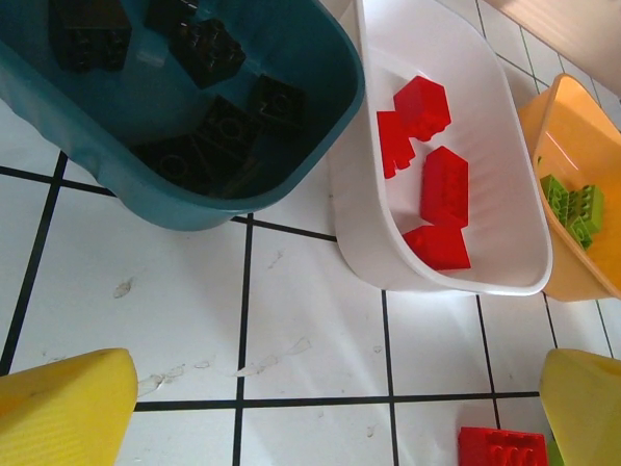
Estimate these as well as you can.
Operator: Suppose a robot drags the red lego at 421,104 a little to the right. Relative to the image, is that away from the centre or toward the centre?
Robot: away from the centre
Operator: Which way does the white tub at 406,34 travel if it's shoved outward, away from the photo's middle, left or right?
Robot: right
